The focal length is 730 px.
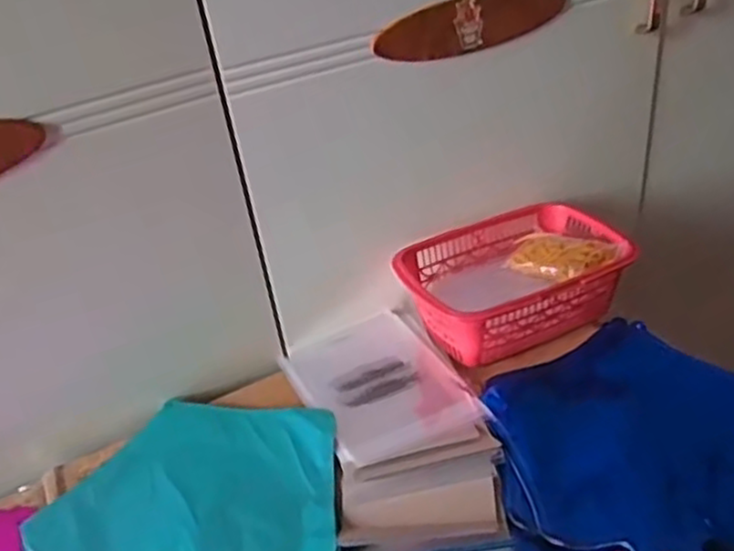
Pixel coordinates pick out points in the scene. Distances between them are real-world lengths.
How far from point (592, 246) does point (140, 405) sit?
0.46 m

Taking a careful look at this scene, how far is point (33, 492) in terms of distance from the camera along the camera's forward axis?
0.63 meters

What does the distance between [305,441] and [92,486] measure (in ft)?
0.59

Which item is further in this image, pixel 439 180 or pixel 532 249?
pixel 439 180

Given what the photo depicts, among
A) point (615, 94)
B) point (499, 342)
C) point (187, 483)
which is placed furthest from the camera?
point (615, 94)

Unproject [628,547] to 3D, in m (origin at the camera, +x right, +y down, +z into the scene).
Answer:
(0.180, 0.187, 0.494)

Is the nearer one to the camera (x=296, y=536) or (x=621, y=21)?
(x=296, y=536)

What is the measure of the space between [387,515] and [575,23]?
0.51 meters

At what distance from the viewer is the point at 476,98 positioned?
2.560 feet

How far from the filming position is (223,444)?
2.087ft

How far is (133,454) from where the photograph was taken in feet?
2.12

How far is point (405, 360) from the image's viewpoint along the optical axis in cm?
70.9

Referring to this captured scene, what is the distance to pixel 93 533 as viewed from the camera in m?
0.57

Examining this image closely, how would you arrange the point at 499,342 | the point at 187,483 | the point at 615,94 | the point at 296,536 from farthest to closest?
1. the point at 615,94
2. the point at 499,342
3. the point at 187,483
4. the point at 296,536

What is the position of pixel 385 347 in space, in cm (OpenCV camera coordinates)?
(1.8, 7.1, 72.7)

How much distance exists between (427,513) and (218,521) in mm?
159

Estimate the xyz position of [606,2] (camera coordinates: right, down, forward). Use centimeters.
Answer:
(23.6, -26.8, 70.8)

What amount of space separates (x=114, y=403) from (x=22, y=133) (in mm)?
265

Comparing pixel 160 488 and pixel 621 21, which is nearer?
pixel 160 488

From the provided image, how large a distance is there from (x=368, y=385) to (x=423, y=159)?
27.7 cm

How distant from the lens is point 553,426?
596 mm

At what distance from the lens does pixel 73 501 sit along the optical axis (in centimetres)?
60.9

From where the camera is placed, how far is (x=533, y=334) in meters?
0.68
